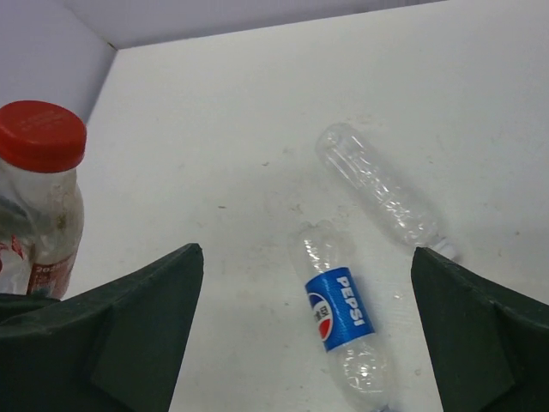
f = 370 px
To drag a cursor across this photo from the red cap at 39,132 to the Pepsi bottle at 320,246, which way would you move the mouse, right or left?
Right
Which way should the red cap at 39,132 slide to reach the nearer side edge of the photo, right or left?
Left
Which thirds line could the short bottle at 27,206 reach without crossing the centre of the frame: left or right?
Left
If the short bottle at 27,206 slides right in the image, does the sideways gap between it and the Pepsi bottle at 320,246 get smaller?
Yes
